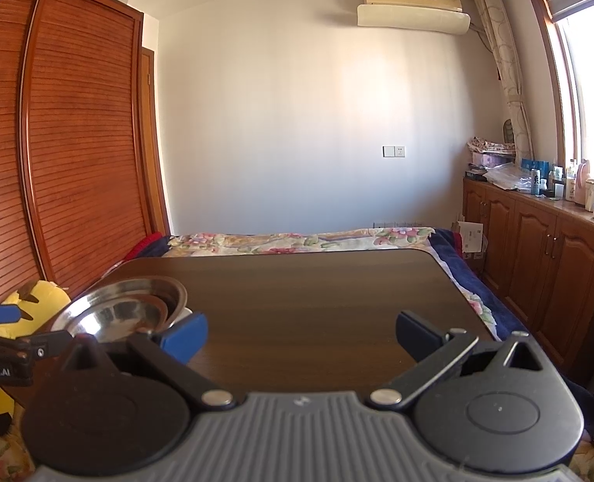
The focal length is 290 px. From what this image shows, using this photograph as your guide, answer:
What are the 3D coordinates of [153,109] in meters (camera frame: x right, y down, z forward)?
(-1.218, -1.114, 2.026)

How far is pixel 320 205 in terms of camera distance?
7.153 ft

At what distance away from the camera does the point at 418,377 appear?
0.06m

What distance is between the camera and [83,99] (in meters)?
0.82

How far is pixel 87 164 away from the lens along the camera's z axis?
2.988ft

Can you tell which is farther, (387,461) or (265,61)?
(265,61)

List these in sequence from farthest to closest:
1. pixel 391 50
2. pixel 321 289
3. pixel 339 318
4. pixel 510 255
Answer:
pixel 391 50, pixel 510 255, pixel 321 289, pixel 339 318

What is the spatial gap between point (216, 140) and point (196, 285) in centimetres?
194.2

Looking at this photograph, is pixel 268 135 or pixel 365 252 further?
pixel 268 135

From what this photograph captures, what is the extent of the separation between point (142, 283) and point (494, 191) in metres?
1.88

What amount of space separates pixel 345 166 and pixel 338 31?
1.10m

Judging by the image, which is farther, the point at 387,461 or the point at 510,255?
the point at 510,255

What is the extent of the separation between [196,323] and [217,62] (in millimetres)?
2415

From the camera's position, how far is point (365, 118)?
194.1 cm

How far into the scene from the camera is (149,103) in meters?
1.97

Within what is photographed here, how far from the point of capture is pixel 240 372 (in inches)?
10.21

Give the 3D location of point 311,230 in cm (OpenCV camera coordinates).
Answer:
(11.2, -8.4, 224.7)

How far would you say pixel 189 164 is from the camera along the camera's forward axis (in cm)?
220.8

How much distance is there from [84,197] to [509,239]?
2.13 meters

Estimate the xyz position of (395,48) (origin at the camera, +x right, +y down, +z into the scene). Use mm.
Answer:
(742, -1476, 1731)

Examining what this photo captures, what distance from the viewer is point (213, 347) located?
299 mm

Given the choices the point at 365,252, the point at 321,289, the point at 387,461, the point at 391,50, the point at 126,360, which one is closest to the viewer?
the point at 387,461

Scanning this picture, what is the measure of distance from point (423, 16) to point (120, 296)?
230.8 centimetres
